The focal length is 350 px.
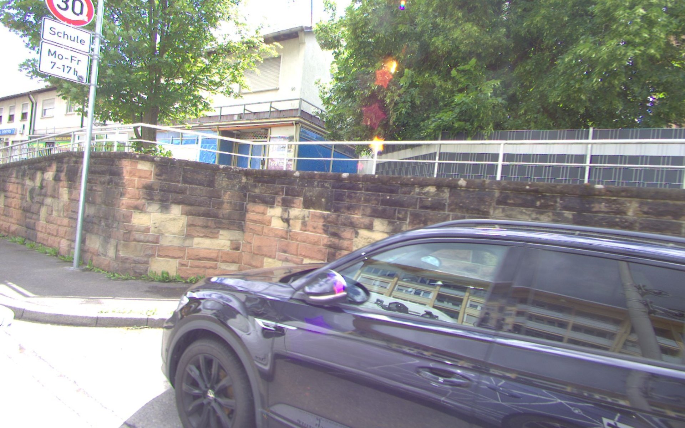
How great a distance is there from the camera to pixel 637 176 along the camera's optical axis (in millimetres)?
5477

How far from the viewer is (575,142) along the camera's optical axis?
3610 millimetres

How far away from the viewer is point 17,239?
24.0 feet

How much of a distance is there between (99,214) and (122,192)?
0.61 meters

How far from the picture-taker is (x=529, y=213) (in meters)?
3.66

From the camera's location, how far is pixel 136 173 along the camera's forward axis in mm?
5321

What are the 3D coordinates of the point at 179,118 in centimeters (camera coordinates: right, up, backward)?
(-530, 326, -1134)

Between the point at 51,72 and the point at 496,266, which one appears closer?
the point at 496,266

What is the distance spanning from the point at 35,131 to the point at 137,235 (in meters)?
31.9

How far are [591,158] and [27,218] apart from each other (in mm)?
10648

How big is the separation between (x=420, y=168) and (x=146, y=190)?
5088 mm

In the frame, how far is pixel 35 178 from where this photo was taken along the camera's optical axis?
6.98m

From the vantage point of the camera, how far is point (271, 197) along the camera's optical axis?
17.9 feet

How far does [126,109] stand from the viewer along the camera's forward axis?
8.67 meters

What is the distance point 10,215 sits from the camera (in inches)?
300

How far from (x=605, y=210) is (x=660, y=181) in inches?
123

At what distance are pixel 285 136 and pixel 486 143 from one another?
425 inches

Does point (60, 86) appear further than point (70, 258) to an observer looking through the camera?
Yes

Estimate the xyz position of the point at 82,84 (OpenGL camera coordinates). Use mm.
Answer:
(-4090, 2098, -5511)

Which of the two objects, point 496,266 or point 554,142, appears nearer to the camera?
point 496,266

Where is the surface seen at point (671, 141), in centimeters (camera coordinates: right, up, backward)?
(300, 73, -323)

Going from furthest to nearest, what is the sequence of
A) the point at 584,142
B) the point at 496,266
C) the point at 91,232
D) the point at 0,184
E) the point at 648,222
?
the point at 0,184 > the point at 91,232 > the point at 584,142 > the point at 648,222 > the point at 496,266

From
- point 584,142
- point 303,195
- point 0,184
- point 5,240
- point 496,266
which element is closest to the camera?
point 496,266
